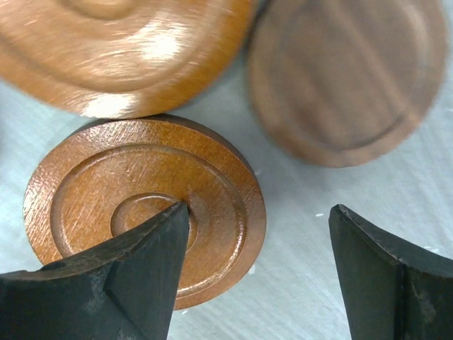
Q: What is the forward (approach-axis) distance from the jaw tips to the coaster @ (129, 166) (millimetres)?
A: 6 mm.
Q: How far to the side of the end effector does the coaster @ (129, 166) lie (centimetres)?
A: 5.5 cm to the left.
